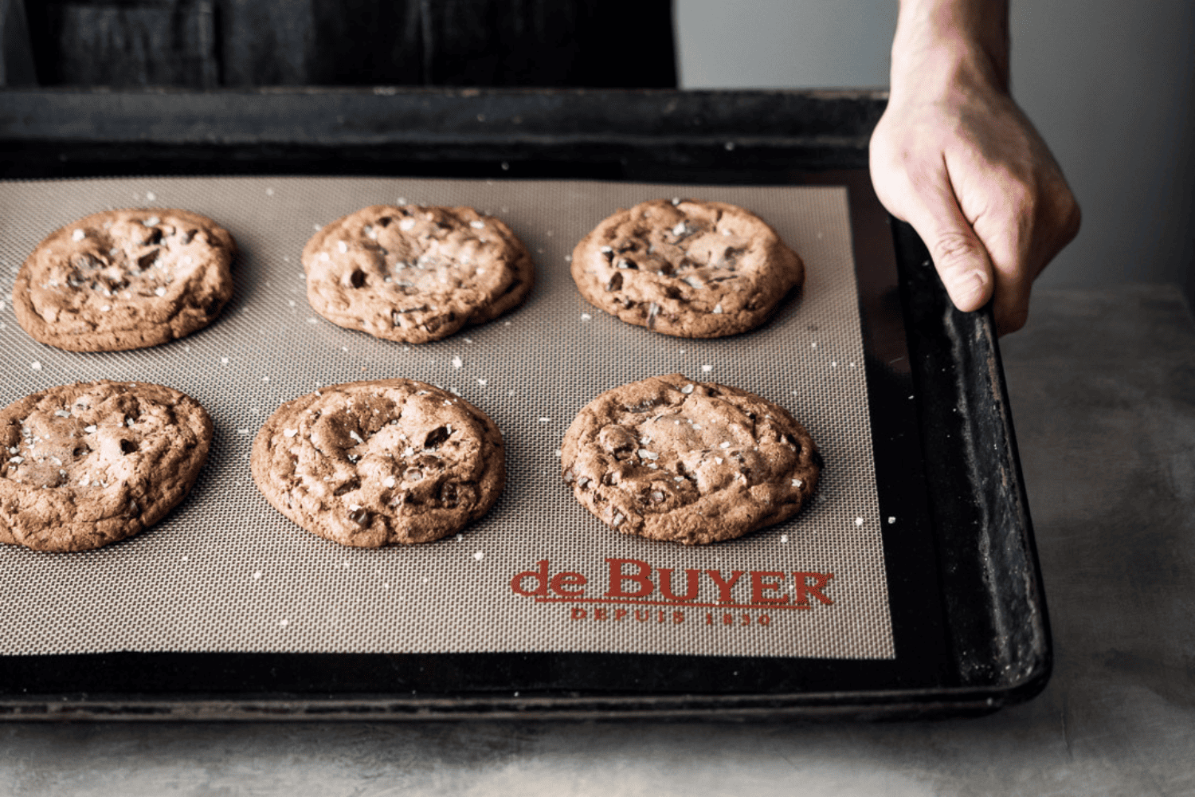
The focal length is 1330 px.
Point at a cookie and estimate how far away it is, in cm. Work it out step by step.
Location: (687, 460)
Opposite edges: (561, 450), (819, 469)
Span in pixels = √((819 − 561)² + (469 − 450)²) = 259 px
Real span ≈ 9.4 cm
Depth = focal length × real span ÷ span in pixels = 1330 × 9.4 ÷ 259 = 48.3 cm
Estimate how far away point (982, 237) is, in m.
0.508
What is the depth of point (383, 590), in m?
0.457
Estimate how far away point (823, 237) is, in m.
0.568
